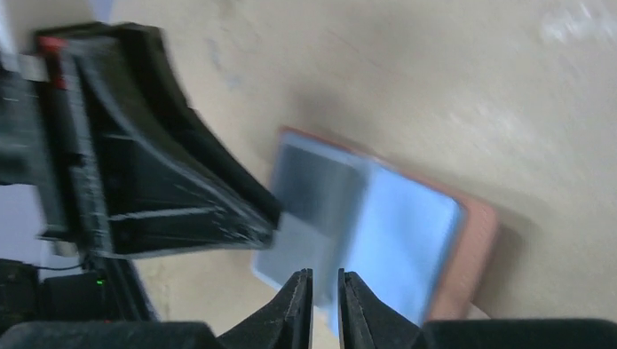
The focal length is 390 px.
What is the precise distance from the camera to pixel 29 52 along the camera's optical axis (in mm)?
154

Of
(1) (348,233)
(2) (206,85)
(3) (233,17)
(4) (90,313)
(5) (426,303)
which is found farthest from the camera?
(4) (90,313)

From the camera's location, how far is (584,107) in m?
0.143

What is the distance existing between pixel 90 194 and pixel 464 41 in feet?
0.612

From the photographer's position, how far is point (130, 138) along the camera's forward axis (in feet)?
0.578

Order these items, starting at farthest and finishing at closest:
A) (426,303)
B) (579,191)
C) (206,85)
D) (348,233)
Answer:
(206,85) > (348,233) > (426,303) > (579,191)

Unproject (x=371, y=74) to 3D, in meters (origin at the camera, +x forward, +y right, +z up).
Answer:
(0.219, 0.036, 0.057)

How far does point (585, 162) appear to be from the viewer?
0.142 meters

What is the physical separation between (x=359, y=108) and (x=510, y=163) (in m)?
0.092

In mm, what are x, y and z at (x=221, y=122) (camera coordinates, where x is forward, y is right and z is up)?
(329, -72, 43)

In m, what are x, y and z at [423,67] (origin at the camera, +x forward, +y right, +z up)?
(0.195, 0.059, 0.055)

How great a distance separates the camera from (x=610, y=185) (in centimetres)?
13.6

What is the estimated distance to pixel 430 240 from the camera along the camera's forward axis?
0.169 meters

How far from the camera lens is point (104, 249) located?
0.188 meters

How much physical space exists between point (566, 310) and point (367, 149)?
122 millimetres

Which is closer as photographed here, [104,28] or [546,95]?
[546,95]

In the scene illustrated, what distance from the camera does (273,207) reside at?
0.215 m

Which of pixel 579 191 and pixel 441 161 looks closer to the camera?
pixel 579 191

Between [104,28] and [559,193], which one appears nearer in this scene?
[559,193]

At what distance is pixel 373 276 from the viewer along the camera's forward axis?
0.193 meters

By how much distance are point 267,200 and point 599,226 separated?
0.502 feet
